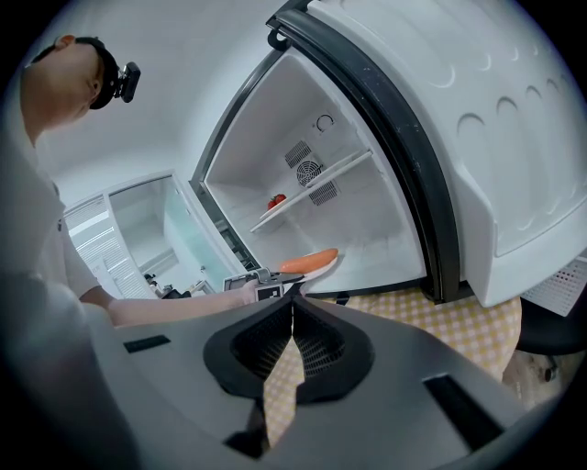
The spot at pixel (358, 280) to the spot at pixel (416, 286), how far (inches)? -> 4.3
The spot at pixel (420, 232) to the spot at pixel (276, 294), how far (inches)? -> 8.9
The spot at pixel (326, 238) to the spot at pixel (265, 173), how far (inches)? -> 11.2
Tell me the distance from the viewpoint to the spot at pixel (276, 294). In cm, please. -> 21.5
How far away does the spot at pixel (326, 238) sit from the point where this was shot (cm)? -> 43.3
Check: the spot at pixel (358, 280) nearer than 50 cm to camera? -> Yep
